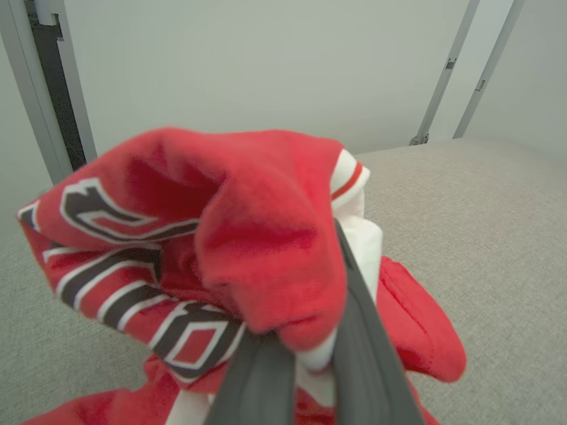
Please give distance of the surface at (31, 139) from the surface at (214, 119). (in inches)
11.7
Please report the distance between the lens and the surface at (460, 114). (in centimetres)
105.7
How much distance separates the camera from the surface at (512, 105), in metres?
0.880
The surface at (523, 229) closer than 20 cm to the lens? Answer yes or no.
no
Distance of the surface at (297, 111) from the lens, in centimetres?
72.1
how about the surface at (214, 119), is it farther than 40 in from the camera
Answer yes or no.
no
